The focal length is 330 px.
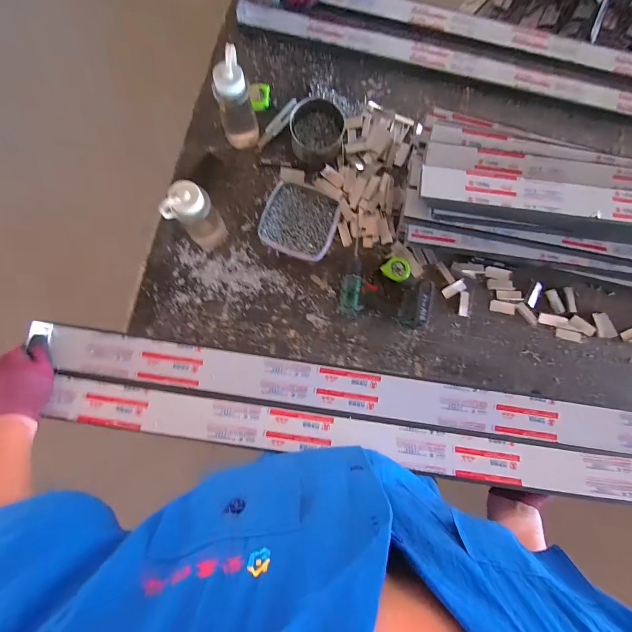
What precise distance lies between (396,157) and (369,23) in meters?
0.454

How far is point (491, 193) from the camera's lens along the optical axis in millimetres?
672

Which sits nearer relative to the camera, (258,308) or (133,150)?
(258,308)

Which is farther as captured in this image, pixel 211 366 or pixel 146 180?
pixel 146 180

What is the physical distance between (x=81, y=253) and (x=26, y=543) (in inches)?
46.02

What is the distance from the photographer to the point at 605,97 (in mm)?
935

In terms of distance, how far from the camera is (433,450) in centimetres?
54.6

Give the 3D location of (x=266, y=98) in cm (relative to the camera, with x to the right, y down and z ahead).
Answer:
(-14.2, -62.0, 93.3)

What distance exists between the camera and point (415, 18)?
3.249 ft

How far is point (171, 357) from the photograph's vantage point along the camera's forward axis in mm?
569

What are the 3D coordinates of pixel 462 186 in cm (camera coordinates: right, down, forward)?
(30.5, -26.9, 67.9)

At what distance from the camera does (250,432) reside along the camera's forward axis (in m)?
0.545

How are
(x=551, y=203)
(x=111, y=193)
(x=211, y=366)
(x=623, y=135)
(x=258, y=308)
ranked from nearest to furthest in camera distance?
(x=211, y=366) → (x=551, y=203) → (x=258, y=308) → (x=623, y=135) → (x=111, y=193)

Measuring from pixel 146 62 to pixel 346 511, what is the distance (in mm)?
1586

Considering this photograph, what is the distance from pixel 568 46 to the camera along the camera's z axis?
3.112ft

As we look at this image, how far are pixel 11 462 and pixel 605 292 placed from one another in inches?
50.18

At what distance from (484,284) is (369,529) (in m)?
0.777

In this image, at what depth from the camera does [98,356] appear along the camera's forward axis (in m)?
0.575

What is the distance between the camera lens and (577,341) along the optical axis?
86.4 centimetres

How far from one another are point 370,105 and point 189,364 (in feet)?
2.923

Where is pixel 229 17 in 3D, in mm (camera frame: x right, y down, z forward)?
(-265, -917, 1003)

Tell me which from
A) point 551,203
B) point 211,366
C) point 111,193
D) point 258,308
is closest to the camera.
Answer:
point 211,366

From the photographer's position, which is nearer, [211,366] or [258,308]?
[211,366]
